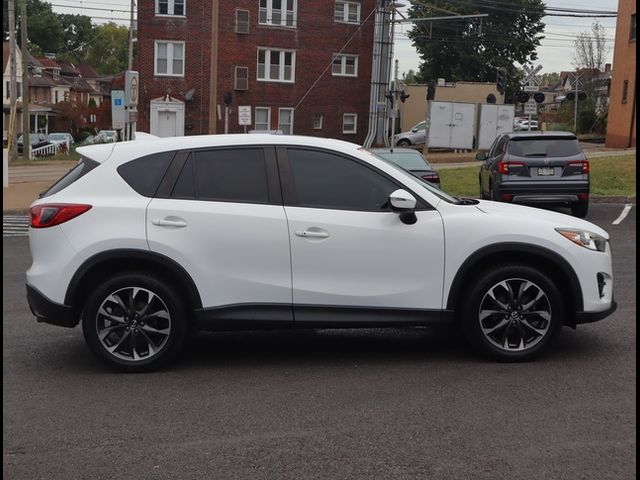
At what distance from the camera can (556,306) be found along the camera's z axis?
6.41 metres

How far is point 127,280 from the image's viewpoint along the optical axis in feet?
20.5

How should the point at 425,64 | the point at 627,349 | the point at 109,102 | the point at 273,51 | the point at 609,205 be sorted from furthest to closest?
the point at 109,102 > the point at 425,64 > the point at 273,51 > the point at 609,205 > the point at 627,349

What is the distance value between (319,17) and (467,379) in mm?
43905

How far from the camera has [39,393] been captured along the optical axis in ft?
19.6

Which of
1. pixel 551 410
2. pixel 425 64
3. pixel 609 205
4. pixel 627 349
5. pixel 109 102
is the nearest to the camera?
pixel 551 410

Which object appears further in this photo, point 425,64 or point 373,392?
point 425,64

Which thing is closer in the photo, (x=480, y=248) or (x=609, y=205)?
(x=480, y=248)

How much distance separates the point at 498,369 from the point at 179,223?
2610 mm

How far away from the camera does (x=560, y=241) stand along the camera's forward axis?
644cm

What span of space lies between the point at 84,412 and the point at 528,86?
77.1 feet

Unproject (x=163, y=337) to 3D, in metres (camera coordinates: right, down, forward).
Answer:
(-1.16, 0.72, 6.32)

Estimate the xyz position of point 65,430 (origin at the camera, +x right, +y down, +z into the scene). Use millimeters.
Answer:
(-1551, 1161, 5188)

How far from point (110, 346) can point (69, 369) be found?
0.50 metres

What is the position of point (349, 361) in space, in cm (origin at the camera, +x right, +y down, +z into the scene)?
(23, 96, 670)

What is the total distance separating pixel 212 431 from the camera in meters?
5.12

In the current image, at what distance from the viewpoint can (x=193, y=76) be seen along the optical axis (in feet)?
151

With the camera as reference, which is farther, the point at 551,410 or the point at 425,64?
the point at 425,64

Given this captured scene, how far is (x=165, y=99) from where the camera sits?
4594cm

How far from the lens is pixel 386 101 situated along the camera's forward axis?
1895 inches

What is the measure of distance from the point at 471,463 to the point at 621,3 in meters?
35.1

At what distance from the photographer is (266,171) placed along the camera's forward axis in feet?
21.4

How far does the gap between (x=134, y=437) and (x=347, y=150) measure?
2764mm
